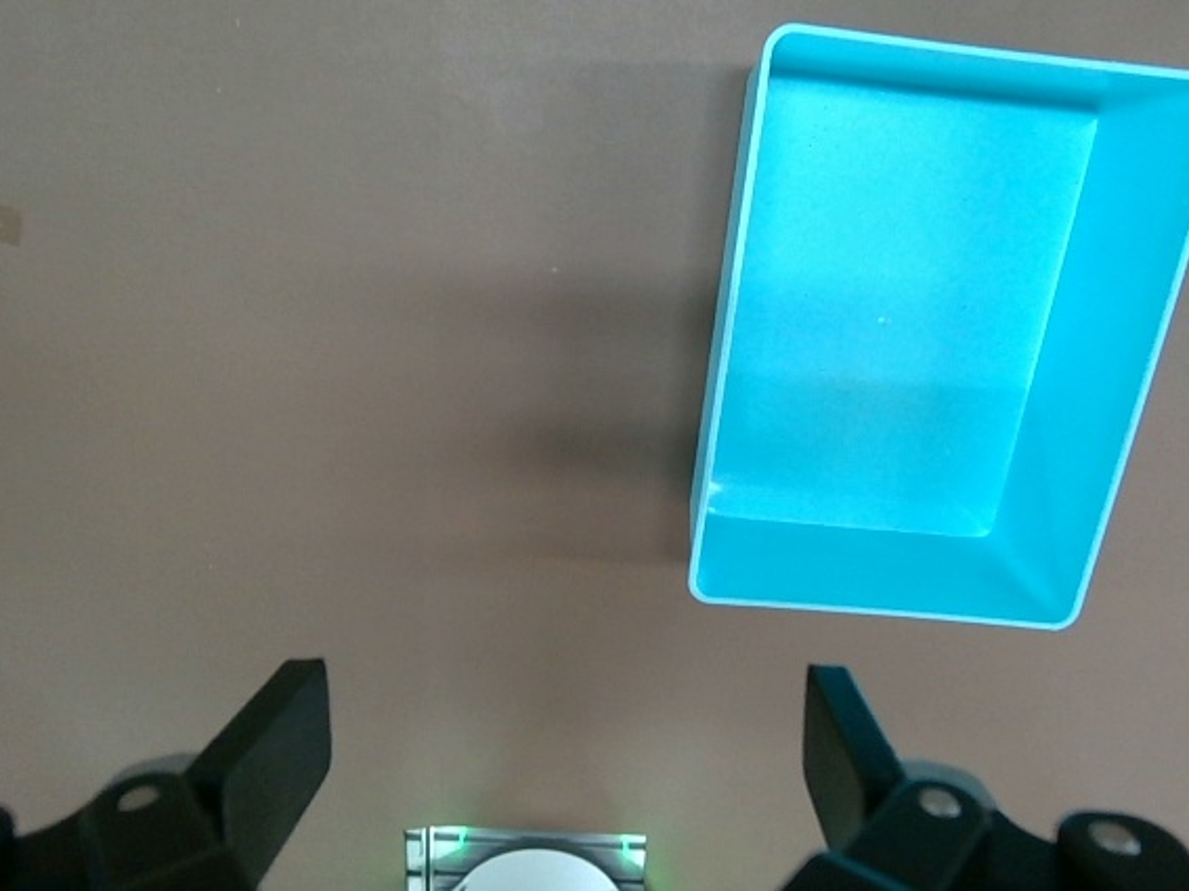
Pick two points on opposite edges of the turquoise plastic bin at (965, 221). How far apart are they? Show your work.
Real span ≈ 24.0 cm
Edge pixels: (720, 305), (1154, 363)
Apparent span = √((1154 − 720)² + (363 − 305)²) = 438 px
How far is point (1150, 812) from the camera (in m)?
0.660
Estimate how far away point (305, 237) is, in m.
0.514
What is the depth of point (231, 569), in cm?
58.4
